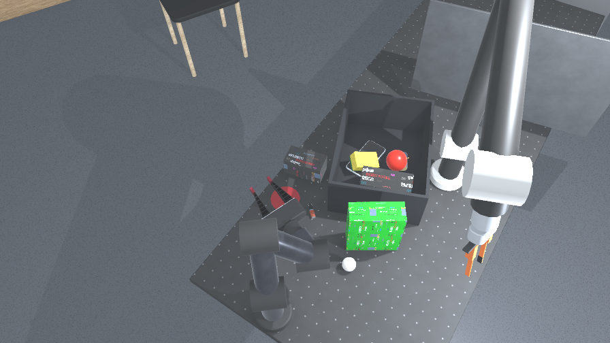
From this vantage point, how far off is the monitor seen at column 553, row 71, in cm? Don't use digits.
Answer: One hundred forty-five centimetres.
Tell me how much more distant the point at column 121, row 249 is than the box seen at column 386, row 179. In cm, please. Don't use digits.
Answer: Ninety centimetres.
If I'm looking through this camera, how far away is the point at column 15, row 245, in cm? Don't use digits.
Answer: Two hundred forty-one centimetres.
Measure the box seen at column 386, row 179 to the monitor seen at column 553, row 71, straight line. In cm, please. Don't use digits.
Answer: Sixty-two centimetres.
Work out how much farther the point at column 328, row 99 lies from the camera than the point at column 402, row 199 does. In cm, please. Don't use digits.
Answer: One hundred fifty-four centimetres.
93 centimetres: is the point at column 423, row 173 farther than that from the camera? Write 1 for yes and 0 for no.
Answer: 1
